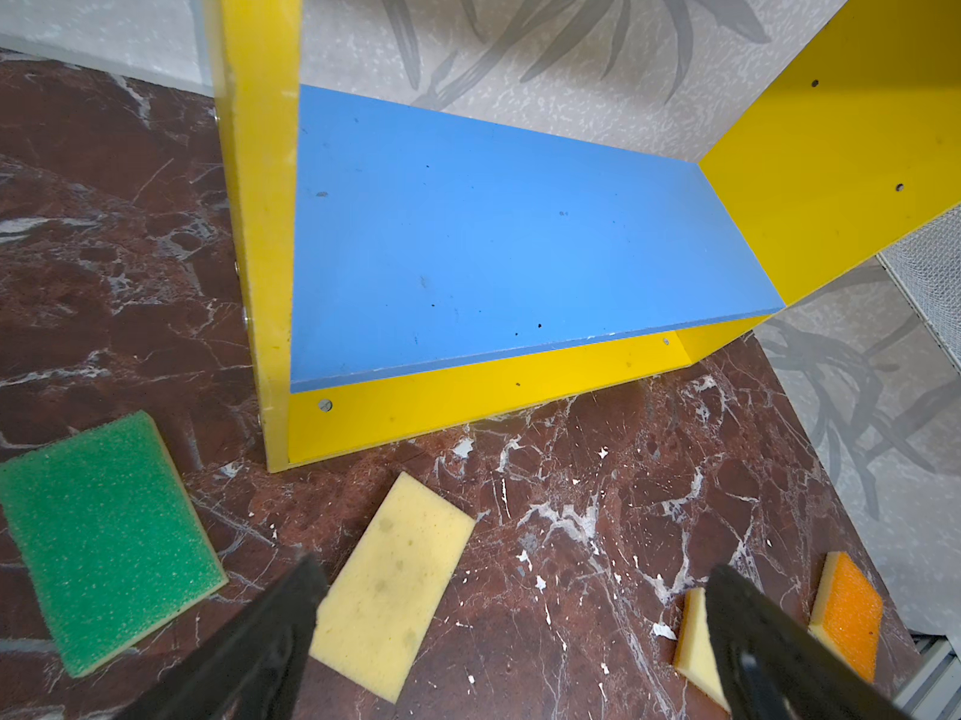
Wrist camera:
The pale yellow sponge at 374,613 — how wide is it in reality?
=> roughly 6.8 centimetres
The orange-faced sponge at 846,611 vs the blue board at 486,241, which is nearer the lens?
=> the blue board
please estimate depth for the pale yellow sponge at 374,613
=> roughly 26.4 centimetres
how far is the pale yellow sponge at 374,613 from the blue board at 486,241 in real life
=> roughly 24.3 centimetres
